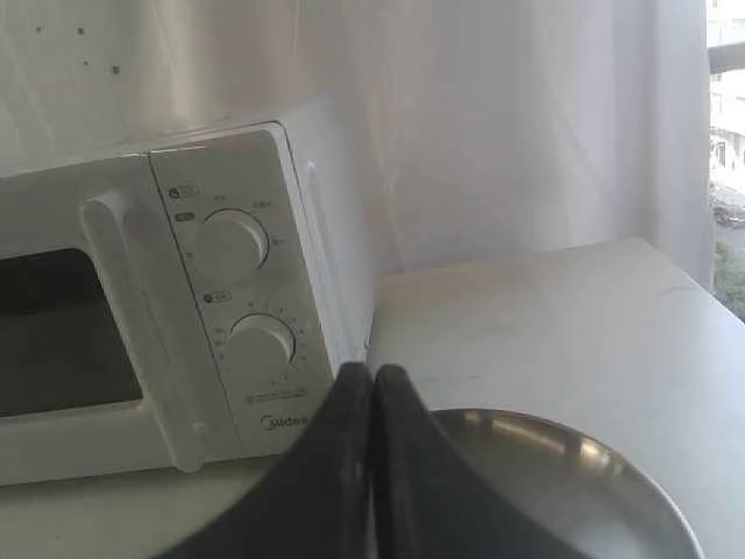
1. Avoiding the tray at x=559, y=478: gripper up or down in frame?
Up.
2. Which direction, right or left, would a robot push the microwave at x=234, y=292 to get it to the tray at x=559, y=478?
Right.
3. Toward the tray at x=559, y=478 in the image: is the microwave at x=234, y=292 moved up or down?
Down.
